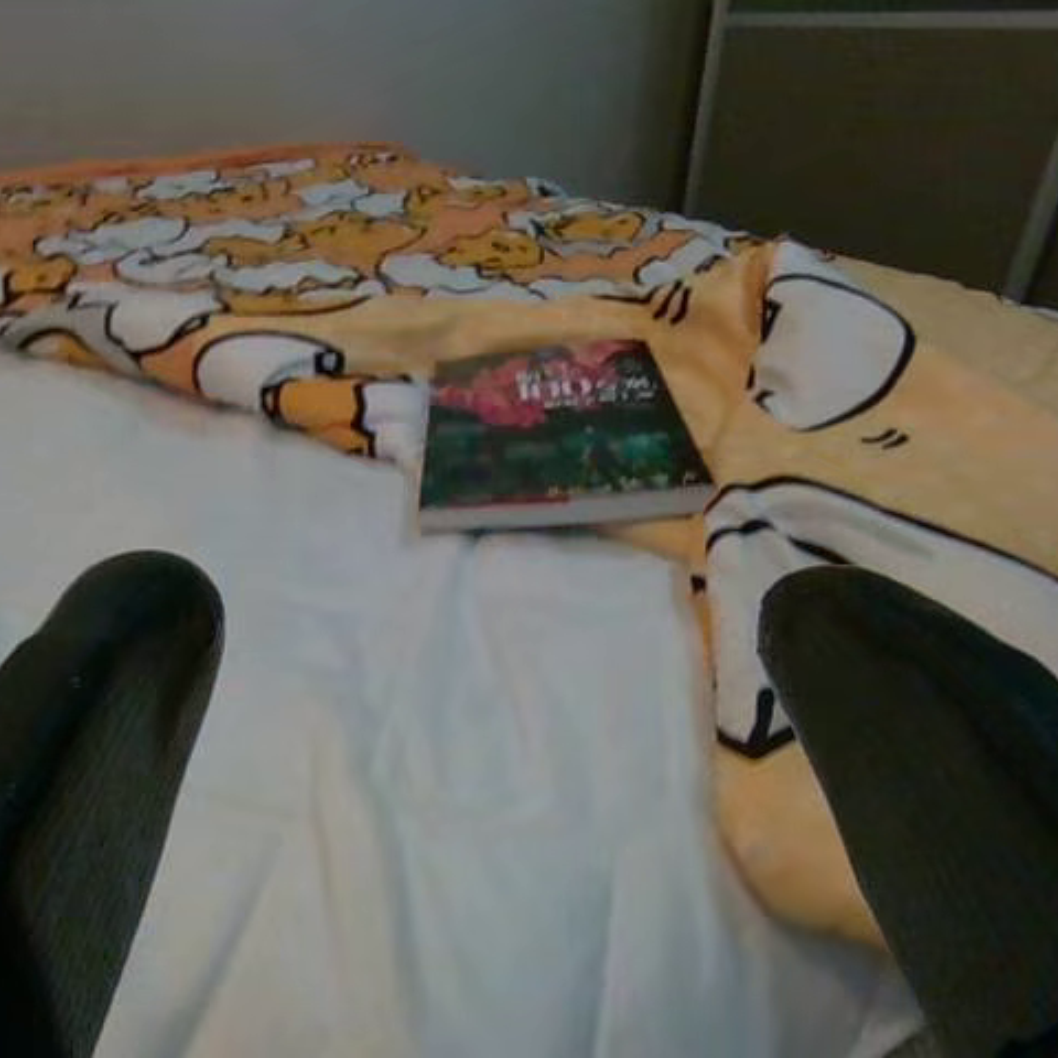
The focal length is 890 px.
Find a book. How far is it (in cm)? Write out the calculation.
Position in the image: (554, 430)
Edge pixels: (424, 450), (683, 423)
Size in the image = sqrt((683 - 424)**2 + (450 - 423)**2) = 260 px
True size ~ 13.8 cm
Distance from the camera = focal length * true size / size in the image = 890 * 13.8 / 260 = 47.2 cm
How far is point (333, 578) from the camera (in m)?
0.412
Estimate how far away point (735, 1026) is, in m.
0.276
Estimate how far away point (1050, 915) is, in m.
0.062
